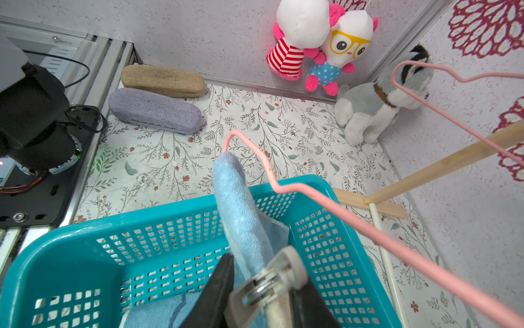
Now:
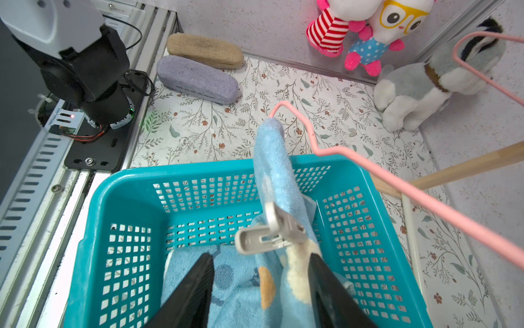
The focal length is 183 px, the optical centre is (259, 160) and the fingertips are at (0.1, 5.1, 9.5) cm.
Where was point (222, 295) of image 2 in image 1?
out of view
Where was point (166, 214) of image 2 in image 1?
[120, 267]
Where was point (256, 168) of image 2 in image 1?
[219, 207]
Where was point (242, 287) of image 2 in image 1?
out of view
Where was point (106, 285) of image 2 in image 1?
out of view
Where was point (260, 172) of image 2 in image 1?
[223, 214]
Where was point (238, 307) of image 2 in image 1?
out of view
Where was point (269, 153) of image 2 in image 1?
[228, 194]
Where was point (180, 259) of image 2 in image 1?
[137, 322]
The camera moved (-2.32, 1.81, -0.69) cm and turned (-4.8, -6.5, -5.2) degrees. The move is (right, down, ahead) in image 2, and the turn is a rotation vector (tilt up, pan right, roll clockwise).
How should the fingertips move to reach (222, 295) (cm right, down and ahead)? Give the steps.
Same point in image 1: out of view, so can't triangulate
Estimated depth ≈ 22.5 cm
Right of the camera ≈ -4.6 cm
Down from the camera ≈ 15.5 cm
From the fingertips = (right, down, depth) - fingertips = (-4.6, 15.5, 22.5) - (0.1, 5.1, 9.5) = (-4.7, 10.4, 13.0) cm
Is that point where the fingertips would close? no
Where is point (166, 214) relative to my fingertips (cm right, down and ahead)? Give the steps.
Same point in image 1: (120, 267)
Lens distortion: small
With the camera's turn undone = (120, 267) rotated by (4.8, 6.5, 5.2) degrees = (148, 230)
Shift in x = 148 - 166 = -18 px
Pixels from centre = 148 - 259 = -111 px
Depth = (focal length * move right - pixels from centre * move ahead) / shift = (183 * (-2.32) - (-111) * (-0.69)) / (-18) = (-424.56 - 76.59) / (-18) = -501.15 / (-18) = 27.8 cm
Right of the camera ≈ -14.1 cm
Down from the camera ≈ 7.6 cm
From the fingertips = (right, down, depth) - fingertips = (-14.1, 7.6, 27.8) - (0.1, 5.1, 9.5) = (-14.2, 2.5, 18.3) cm
Is that point where the fingertips would close? no
